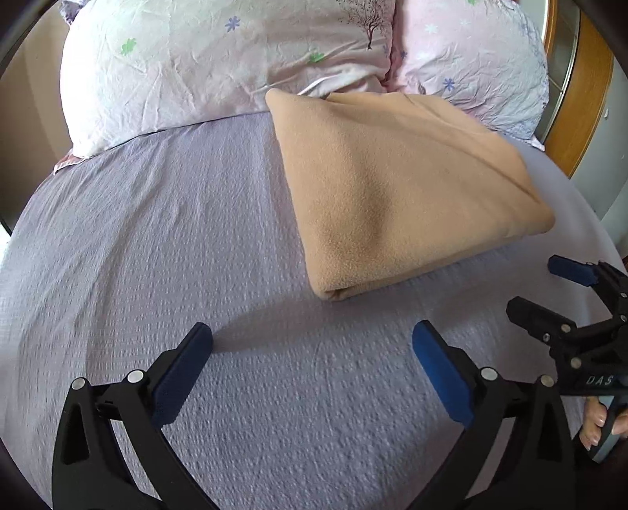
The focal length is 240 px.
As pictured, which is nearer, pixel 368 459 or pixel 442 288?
pixel 368 459

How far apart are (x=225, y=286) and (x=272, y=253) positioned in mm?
36

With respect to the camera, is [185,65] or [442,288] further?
[185,65]

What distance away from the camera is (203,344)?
10.1 cm

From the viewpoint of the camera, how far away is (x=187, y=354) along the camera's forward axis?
0.279ft

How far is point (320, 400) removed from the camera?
10.1cm

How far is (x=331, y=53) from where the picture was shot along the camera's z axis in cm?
23.2

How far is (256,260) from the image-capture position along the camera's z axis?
145 millimetres

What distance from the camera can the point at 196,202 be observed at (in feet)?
0.569

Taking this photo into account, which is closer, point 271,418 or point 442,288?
point 271,418

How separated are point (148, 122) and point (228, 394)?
1.120 ft

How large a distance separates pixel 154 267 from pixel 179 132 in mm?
216

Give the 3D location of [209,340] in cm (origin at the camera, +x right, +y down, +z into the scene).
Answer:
(-5.0, 4.2, 10.9)

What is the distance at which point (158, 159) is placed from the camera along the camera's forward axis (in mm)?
213

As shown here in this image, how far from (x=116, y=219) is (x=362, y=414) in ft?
0.760

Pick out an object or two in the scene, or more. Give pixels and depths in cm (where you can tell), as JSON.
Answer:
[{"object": "lavender bed sheet", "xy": [157, 243], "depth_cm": 14.8}, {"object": "folded tan fleece garment", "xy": [400, 188]}]

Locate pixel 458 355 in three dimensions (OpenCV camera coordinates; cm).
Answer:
(5.8, 3.9, 7.8)

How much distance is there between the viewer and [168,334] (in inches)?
4.45
